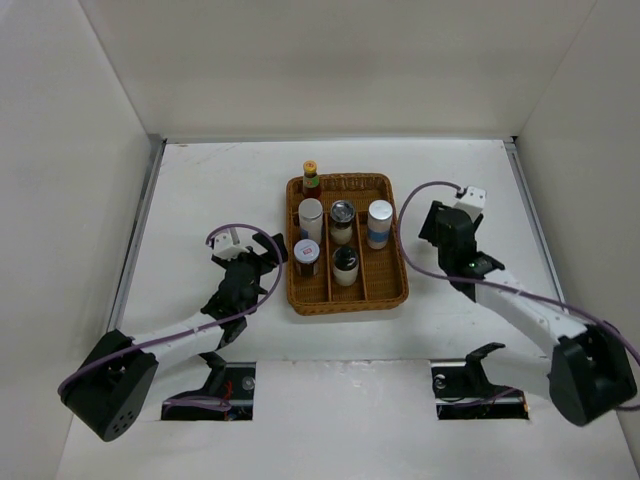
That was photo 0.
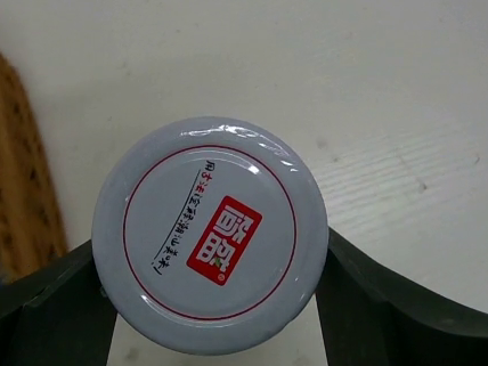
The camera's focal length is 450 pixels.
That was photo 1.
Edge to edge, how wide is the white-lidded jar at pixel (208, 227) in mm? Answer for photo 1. 59 millimetres
